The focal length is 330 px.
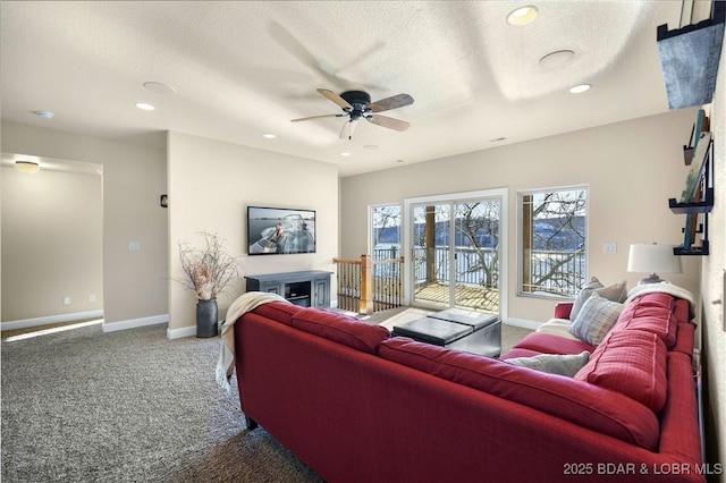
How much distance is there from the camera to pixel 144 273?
4.81 m

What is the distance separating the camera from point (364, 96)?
2.96 m

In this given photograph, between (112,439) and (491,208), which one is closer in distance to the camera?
(112,439)

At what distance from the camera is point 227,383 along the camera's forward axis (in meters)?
2.18

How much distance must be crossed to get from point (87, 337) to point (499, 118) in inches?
225

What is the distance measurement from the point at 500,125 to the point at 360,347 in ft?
11.5

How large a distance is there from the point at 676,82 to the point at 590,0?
0.81m

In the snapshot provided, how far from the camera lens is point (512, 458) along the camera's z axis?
93cm

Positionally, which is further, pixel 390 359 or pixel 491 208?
pixel 491 208

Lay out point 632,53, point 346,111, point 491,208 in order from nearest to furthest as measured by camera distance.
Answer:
point 632,53 < point 346,111 < point 491,208

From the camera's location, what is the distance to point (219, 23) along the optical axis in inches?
80.8

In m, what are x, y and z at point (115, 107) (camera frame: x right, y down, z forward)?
(-2.51, -1.36, 3.35)

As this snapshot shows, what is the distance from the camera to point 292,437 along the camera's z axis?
1.79m

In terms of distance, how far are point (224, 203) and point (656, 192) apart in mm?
5276

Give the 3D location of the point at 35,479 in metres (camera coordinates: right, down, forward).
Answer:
(-1.76, 1.28, 1.78)

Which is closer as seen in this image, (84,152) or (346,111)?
(346,111)

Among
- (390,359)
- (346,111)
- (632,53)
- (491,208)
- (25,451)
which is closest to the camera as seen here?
(390,359)

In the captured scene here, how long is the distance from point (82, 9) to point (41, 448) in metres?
2.65

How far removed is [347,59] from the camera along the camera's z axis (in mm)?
2455

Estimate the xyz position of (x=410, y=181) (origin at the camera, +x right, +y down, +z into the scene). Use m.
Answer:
(0.88, -1.11, 6.17)

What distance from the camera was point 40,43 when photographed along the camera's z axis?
7.32 feet

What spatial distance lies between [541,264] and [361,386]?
4179 millimetres

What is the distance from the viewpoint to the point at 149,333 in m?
4.38
